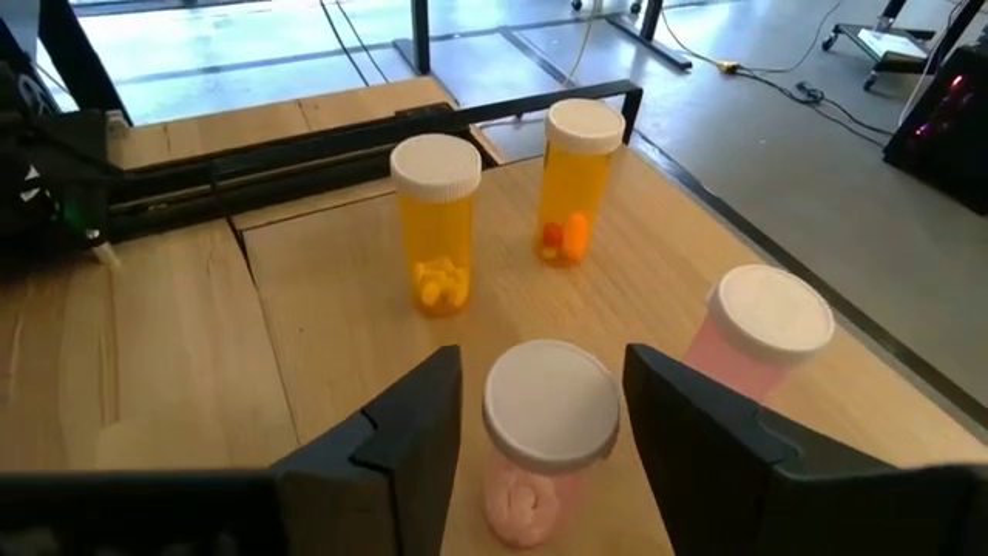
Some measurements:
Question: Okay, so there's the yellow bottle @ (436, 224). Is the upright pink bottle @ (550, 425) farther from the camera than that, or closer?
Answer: closer

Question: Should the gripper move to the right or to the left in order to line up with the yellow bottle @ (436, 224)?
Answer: left

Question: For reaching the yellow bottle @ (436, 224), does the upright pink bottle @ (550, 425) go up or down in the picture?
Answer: up

